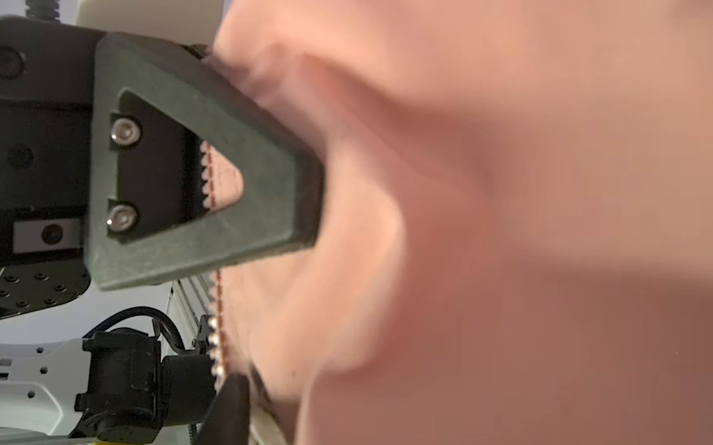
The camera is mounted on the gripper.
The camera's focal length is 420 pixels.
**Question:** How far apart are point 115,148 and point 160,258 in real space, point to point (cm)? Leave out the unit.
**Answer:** 3.2

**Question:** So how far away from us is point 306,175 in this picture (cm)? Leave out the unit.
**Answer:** 6.3

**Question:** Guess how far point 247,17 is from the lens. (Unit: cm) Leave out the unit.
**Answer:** 7.9

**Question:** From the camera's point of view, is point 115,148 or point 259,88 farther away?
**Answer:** point 115,148

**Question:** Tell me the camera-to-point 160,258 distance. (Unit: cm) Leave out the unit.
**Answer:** 9.2

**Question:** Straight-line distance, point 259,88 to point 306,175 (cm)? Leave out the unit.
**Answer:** 2.6

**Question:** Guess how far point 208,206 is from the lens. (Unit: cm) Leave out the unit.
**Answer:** 10.0

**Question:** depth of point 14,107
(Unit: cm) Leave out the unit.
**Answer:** 9.5

